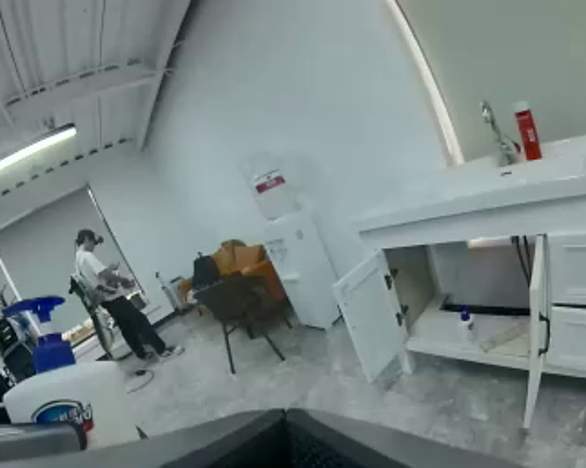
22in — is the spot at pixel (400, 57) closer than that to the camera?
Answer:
No
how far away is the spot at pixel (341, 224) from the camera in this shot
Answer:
1.795m
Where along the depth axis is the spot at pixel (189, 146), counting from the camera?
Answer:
2.886m
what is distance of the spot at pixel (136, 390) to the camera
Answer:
2.063m
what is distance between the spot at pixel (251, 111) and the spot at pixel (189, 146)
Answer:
1.196m
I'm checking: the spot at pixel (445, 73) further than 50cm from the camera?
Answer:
Yes
